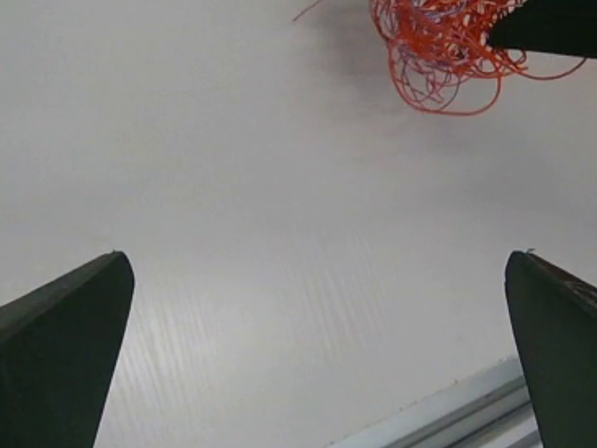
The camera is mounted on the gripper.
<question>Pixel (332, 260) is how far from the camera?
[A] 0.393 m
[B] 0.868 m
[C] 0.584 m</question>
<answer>[A]</answer>
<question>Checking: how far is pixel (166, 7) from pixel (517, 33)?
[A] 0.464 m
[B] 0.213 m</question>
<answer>[B]</answer>
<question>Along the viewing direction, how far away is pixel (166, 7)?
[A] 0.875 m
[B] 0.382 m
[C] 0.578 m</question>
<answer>[B]</answer>
